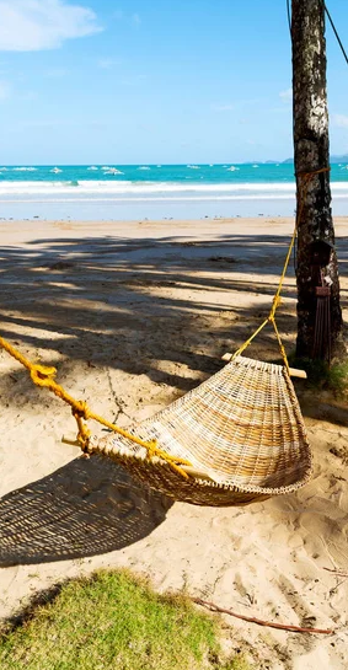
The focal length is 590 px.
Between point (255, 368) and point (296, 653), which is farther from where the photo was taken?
point (255, 368)

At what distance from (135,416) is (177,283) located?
444 cm

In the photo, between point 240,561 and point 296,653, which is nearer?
point 296,653

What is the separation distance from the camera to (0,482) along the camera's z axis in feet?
12.6

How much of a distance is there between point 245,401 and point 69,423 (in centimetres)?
138

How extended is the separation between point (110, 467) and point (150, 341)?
2.22m

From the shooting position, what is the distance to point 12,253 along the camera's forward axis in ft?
40.2

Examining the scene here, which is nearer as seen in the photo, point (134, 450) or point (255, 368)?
point (134, 450)

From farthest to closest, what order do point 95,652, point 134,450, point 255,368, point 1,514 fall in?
point 255,368 → point 1,514 → point 134,450 → point 95,652

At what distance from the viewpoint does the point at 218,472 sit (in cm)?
359

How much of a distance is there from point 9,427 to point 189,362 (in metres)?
1.85

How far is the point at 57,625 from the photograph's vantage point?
259 centimetres

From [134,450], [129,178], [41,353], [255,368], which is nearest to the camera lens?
[134,450]

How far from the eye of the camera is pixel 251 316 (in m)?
7.05

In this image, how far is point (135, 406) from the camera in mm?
4808

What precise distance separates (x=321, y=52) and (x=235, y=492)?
3381 millimetres

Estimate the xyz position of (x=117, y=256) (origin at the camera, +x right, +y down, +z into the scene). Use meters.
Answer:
(-1.13, -1.57, 11.80)

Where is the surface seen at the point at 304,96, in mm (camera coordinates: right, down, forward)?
(976, -1786, 4443)

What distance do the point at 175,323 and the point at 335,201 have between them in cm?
2259

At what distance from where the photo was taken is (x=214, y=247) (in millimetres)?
13041

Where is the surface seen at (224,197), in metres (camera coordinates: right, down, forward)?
(2.68, -7.31, 31.41)

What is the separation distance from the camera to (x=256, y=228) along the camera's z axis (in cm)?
1735

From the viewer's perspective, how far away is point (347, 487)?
3730 mm
